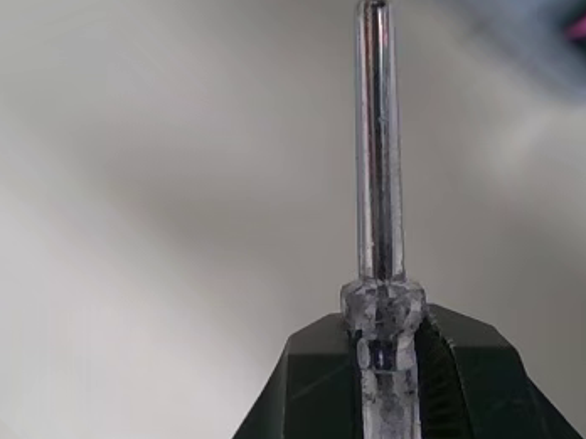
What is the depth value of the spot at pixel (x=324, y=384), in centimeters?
7.1 cm.
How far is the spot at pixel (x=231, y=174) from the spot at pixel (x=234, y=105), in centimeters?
1.7 cm.
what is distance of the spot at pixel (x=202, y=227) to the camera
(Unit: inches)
6.2 in.
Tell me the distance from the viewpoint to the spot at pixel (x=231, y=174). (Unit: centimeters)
16.0 cm.
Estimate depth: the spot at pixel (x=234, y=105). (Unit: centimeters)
16.3 cm.
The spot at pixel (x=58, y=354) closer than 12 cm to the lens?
No.
